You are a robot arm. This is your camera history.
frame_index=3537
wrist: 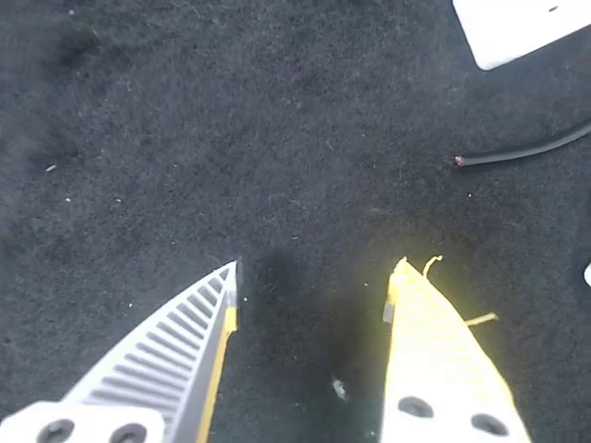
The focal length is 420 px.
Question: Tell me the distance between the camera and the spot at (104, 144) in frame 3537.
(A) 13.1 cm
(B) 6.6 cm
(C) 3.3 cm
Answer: (A)

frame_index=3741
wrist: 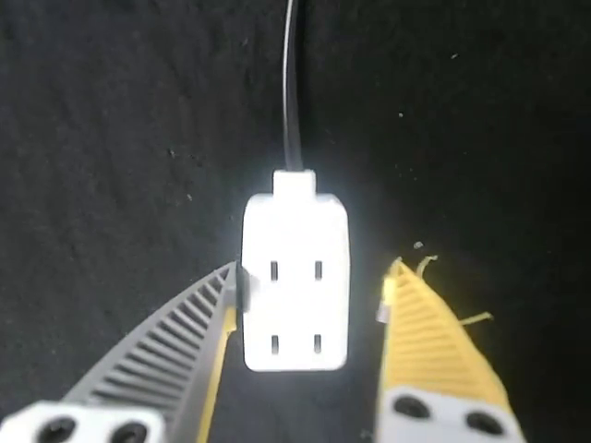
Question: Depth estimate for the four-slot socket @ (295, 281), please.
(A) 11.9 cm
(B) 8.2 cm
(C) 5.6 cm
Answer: (A)

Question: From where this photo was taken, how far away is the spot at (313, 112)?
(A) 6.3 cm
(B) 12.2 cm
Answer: (B)

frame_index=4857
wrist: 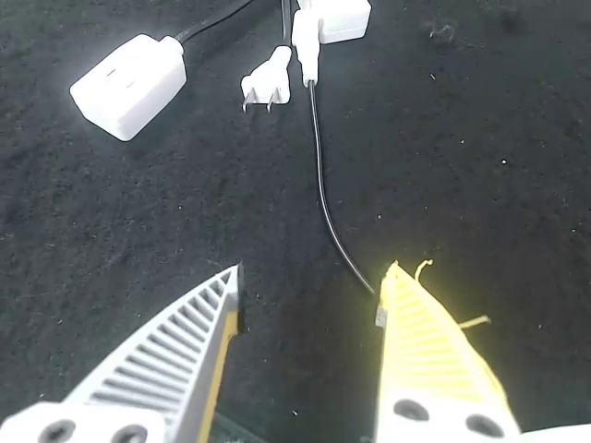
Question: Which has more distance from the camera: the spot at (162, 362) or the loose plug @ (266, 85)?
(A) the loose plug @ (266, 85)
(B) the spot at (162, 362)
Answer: (A)

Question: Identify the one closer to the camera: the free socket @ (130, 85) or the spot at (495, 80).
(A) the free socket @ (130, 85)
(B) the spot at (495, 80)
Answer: (A)

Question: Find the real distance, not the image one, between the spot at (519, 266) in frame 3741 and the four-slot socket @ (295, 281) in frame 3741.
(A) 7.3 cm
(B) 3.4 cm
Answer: (A)

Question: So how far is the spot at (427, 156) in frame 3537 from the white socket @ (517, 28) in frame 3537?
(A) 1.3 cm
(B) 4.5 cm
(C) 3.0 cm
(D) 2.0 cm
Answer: (B)

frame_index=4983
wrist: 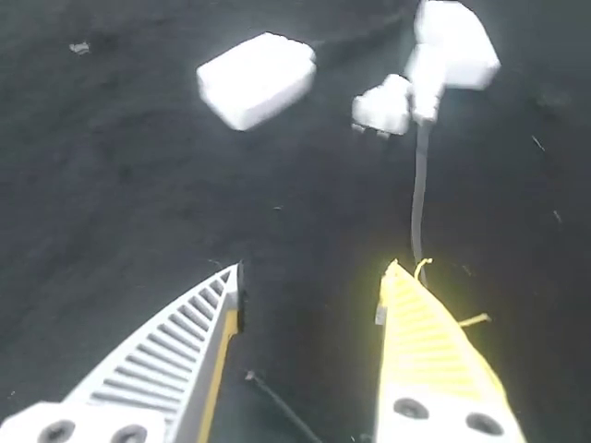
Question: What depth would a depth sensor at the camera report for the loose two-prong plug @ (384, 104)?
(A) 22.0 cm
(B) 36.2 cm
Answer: (A)

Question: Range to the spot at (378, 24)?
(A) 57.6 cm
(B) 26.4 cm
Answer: (B)

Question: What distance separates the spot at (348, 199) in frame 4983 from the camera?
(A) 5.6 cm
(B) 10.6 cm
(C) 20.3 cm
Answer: (C)

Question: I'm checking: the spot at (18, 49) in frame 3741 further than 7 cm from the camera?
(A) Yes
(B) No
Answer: (A)

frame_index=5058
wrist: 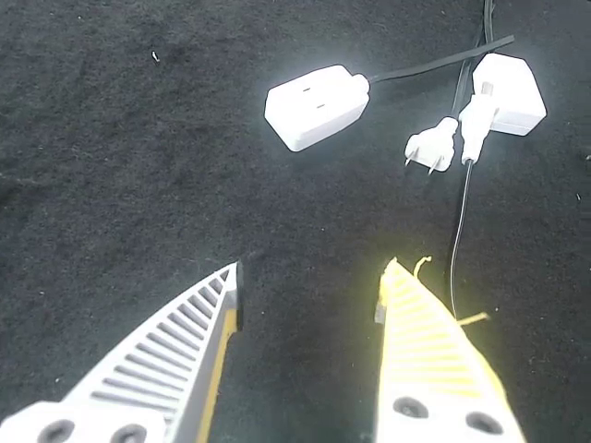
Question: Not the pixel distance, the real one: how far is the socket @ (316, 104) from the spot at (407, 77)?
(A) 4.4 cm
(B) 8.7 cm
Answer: (B)

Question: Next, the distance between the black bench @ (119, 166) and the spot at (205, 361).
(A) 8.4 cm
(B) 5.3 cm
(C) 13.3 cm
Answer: (C)

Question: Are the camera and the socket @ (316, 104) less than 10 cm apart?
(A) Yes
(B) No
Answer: (B)

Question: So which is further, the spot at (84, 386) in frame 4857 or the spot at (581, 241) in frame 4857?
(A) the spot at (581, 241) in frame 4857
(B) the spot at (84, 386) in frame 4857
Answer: (A)

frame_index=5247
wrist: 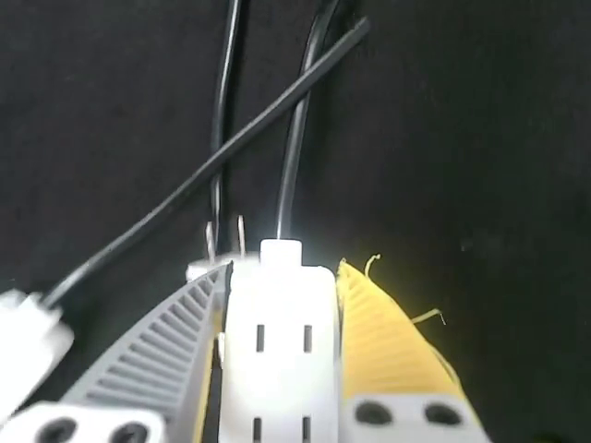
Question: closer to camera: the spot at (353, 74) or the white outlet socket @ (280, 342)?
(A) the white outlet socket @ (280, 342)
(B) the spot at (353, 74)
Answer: (A)

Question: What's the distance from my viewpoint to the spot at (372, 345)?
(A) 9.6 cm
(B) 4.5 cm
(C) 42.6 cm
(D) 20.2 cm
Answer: (A)

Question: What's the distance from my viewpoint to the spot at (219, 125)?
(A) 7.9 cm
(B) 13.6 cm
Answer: (B)

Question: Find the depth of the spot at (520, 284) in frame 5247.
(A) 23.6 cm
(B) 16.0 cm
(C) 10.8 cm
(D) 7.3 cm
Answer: (B)

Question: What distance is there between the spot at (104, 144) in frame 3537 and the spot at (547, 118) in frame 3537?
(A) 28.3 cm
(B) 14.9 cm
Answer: (B)

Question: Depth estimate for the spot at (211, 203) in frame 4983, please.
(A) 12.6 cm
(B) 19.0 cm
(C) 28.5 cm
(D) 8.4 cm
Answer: (B)

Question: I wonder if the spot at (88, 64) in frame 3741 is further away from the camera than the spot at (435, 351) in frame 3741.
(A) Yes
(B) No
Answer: (A)

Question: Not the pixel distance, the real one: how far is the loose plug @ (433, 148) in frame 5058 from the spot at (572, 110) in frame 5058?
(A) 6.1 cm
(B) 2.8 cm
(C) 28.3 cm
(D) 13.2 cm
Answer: (D)

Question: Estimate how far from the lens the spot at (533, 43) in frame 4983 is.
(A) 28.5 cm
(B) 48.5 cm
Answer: (A)

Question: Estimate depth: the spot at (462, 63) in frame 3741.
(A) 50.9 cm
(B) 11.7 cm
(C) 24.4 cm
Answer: (B)

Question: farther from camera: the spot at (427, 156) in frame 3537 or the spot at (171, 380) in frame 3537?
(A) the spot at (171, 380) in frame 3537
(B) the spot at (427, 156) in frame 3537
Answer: (B)

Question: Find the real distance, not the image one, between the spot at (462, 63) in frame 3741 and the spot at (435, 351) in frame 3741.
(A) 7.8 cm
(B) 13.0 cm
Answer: (A)

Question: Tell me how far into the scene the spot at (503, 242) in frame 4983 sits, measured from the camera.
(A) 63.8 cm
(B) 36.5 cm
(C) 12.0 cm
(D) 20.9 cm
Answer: (D)

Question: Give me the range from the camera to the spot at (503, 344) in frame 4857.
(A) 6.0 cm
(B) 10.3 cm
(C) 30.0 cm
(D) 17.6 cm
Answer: (D)

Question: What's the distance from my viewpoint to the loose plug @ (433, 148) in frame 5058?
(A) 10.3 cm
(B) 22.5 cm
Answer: (B)

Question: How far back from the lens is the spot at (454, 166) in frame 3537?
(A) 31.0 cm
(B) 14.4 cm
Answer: (B)

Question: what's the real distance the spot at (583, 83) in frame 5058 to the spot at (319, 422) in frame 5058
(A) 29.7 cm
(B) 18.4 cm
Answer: (A)

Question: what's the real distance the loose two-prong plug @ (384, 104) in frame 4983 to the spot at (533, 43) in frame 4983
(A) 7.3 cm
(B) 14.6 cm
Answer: (B)

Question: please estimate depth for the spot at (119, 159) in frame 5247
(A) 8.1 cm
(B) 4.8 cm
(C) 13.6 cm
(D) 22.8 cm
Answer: (C)

